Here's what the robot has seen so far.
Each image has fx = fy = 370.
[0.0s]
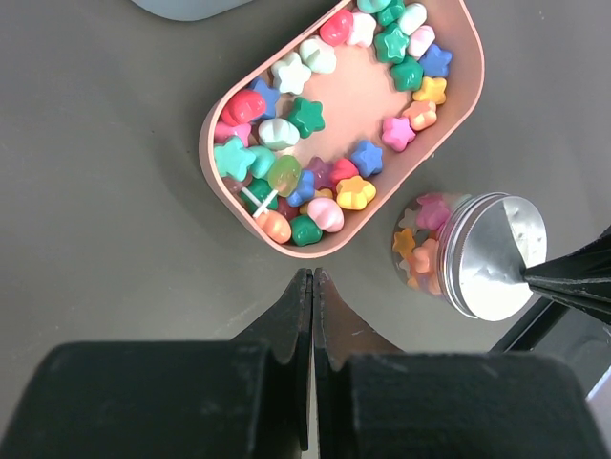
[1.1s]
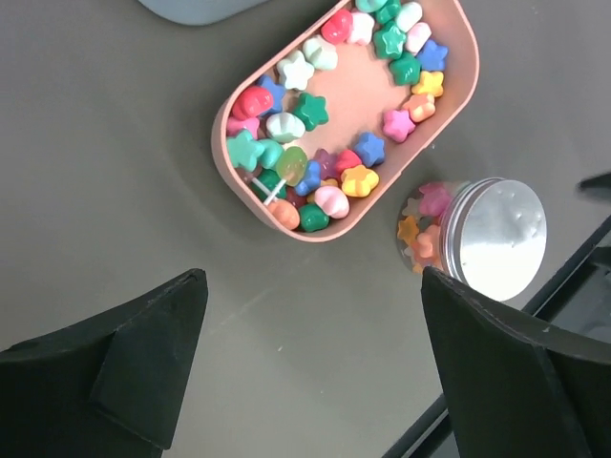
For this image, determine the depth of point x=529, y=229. Roughly 10.0 inches.
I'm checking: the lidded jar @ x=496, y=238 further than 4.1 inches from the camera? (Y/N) Y.
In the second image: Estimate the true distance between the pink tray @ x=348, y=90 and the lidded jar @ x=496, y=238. 5.5 inches
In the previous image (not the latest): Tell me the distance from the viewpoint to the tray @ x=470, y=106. Looks like 9.5 inches.
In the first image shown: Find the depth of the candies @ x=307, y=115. Its depth is about 8.5 inches.
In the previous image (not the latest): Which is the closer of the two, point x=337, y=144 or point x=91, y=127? The closer one is point x=91, y=127.
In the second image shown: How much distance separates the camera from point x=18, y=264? Somewhere near 7.6 inches.
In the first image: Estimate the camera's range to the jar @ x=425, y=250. It's 9.9 inches away.
